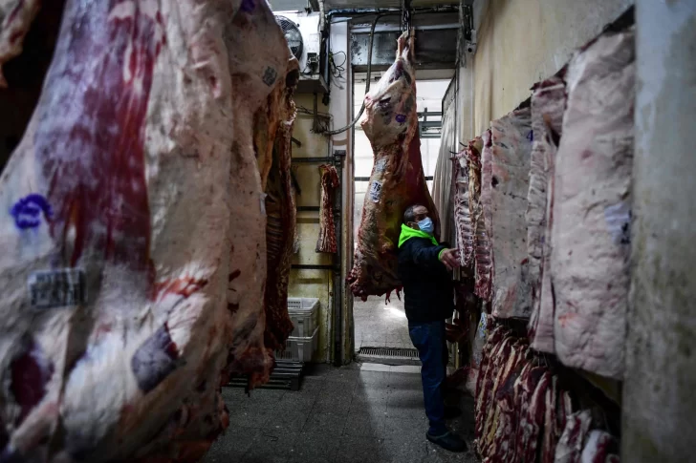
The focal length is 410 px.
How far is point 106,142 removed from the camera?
36.6 inches

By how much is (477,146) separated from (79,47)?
1.81 metres

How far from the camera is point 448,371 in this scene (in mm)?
4137

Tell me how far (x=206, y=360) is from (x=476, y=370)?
263 cm

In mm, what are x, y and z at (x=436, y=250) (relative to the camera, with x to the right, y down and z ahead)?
(597, 129, 2756)

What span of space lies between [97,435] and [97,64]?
0.81 m

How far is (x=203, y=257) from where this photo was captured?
961mm

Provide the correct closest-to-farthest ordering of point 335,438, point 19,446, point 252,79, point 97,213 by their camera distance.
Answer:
point 19,446 < point 97,213 < point 252,79 < point 335,438

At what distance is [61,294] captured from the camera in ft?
2.80

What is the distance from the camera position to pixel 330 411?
3229 millimetres

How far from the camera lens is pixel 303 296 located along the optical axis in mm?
4332

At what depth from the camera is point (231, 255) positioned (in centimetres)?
122

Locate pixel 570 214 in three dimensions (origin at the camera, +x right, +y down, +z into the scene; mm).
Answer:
(493, -38, 904)

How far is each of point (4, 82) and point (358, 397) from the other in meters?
3.25

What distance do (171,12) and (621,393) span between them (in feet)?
4.45

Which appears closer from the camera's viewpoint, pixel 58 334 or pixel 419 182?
pixel 58 334

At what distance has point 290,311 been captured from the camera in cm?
392

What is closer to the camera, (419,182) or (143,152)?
(143,152)

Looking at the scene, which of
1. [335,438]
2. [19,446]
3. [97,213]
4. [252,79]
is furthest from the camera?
[335,438]

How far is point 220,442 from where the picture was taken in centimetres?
278

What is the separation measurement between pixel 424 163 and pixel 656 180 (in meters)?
7.47

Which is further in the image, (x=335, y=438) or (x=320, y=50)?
(x=320, y=50)

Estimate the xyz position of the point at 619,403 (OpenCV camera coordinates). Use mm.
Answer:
(615, 391, 926)
